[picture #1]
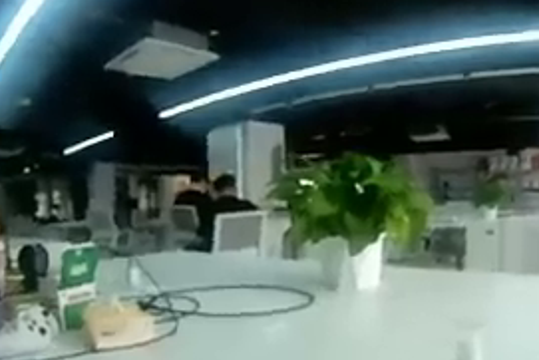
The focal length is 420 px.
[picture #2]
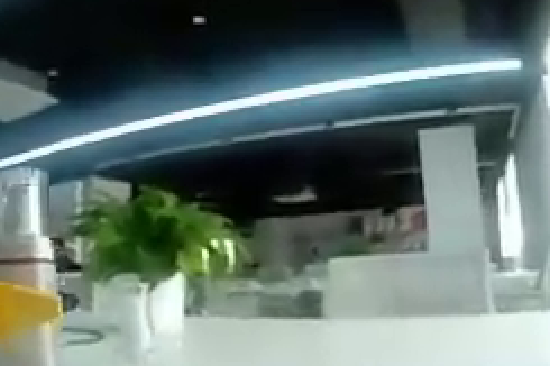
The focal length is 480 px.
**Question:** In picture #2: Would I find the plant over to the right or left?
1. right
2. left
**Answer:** 2

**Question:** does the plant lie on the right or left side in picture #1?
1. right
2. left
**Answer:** 1

